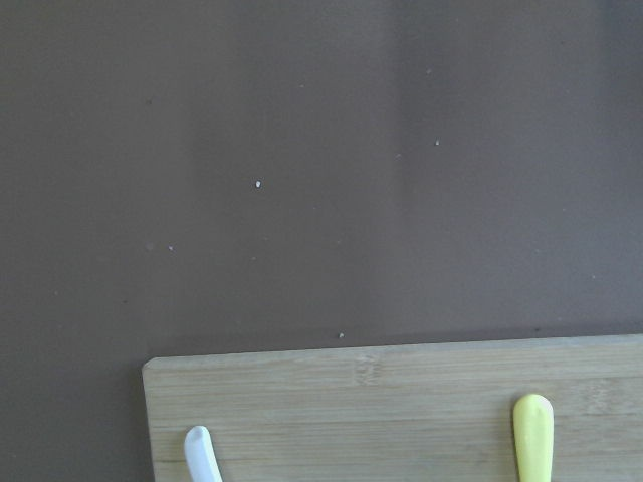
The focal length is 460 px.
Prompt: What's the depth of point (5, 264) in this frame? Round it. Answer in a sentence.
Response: Point (5, 264) sits 13 inches from the camera.

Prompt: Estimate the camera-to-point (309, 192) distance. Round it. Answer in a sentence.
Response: Seen from the camera, point (309, 192) lies at a depth of 12 inches.

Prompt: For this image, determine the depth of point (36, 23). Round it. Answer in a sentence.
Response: The depth of point (36, 23) is 12 inches.

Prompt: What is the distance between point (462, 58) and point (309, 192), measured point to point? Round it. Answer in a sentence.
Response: A string stretched from point (462, 58) to point (309, 192) would measure 5 inches.

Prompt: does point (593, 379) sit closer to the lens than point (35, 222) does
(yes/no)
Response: yes

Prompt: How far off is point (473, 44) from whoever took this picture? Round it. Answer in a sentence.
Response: The depth of point (473, 44) is 11 inches.

